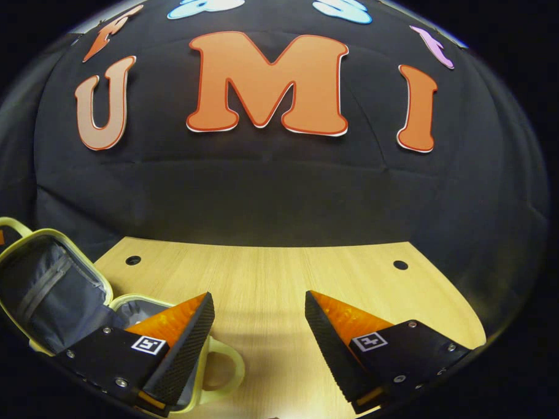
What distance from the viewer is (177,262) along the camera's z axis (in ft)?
1.57

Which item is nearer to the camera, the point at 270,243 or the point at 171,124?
the point at 171,124

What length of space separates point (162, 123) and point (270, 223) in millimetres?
401

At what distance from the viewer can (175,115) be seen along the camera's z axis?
344mm

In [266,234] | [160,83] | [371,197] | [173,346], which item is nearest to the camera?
[173,346]

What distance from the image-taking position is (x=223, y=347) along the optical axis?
0.25m

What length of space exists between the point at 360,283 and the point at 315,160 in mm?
363

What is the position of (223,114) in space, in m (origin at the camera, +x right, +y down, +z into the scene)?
(-0.110, -0.226, 0.356)

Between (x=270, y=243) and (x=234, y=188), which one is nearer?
(x=234, y=188)

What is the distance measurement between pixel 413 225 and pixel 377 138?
38.2cm

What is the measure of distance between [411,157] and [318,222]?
33.8 cm

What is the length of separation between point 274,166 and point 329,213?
0.21 meters

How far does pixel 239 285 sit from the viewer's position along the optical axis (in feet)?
1.42

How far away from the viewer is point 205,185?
45.2 cm

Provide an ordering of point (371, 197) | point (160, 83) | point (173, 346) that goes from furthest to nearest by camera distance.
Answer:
point (371, 197), point (160, 83), point (173, 346)

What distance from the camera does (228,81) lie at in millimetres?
316

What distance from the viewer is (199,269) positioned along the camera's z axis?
1.537ft

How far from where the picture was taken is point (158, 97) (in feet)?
1.03

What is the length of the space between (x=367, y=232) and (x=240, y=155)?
449mm

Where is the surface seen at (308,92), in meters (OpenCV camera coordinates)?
(0.070, -0.273, 0.338)

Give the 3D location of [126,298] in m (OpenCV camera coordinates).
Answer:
(-0.283, 0.196, 0.254)

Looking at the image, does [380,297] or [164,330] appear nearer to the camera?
[164,330]

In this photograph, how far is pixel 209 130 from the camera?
374 mm
